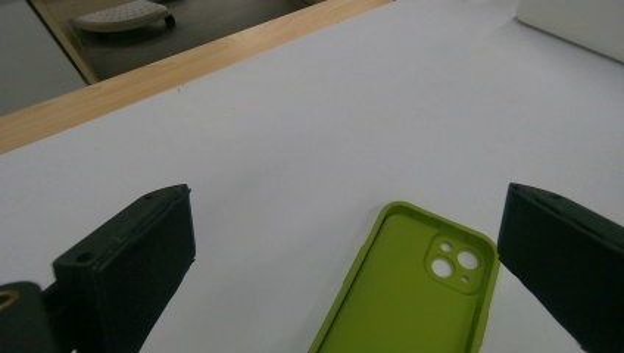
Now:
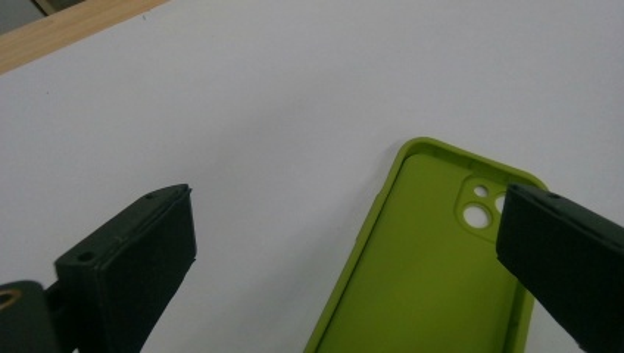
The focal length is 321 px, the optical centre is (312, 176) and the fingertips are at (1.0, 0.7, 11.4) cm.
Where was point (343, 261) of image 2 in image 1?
[332, 300]
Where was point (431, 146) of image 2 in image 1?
[407, 209]
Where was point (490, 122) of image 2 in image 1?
[456, 191]
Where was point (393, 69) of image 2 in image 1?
[379, 143]
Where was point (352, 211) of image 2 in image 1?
[341, 258]
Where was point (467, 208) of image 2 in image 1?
[434, 260]
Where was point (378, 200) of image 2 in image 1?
[363, 250]
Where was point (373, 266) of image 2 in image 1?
[356, 305]
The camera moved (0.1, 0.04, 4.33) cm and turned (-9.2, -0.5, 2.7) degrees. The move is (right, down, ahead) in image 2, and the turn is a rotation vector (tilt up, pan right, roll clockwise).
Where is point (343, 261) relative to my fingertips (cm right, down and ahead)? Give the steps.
Match in image 1: (332, 300)
Lens distortion: small
With the camera's turn undone = (332, 300) rotated by (9.2, 0.5, -2.7) degrees = (338, 243)
Parallax in y = 243 - 261 = -18 px
Pixels from centre = 243 - 176 = 67 px
Depth = (focal length · move down - pixels from centre · move ahead) / parallax = (321 · 0.04 - 67 · 4.33) / (-18) = (12.84 - 290.11) / (-18) = -277.27 / (-18) = 15.4 cm
Right of the camera = (x - centre x) · depth / focal length = (343 - 312) · 15.4 / 321 = 1.5 cm
Down from the camera = (y - centre y) · depth / focal length = (261 - 176) · 15.4 / 321 = 4.1 cm
From the fingertips = (right, down, depth) - fingertips = (1.5, 4.1, 15.4) - (1.0, 0.7, 11.4) = (0.5, 3.4, 4.0) cm
Between the fingers? no
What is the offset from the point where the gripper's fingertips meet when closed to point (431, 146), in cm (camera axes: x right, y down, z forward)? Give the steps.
Match in image 1: (407, 209)
Lens distortion: small
With the camera's turn undone = (407, 209) rotated by (9.2, 0.5, -2.7) degrees = (410, 153)
Parallax in x = 410 - 431 = -21 px
Pixels from centre = 410 - 312 = 98 px
Depth = (focal length · move right - pixels from centre · move ahead) / parallax = (321 · 0.1 - 98 · 4.33) / (-21) = (32.1 - 424.34) / (-21) = -392.24 / (-21) = 18.7 cm
Right of the camera = (x - centre x) · depth / focal length = (431 - 312) · 18.7 / 321 = 6.9 cm
Down from the camera = (y - centre y) · depth / focal length = (146 - 176) · 18.7 / 321 = -1.7 cm
From the fingertips = (right, down, depth) - fingertips = (6.9, -1.7, 18.7) - (1.0, 0.7, 11.4) = (5.9, -2.4, 7.3) cm
Between the fingers? no
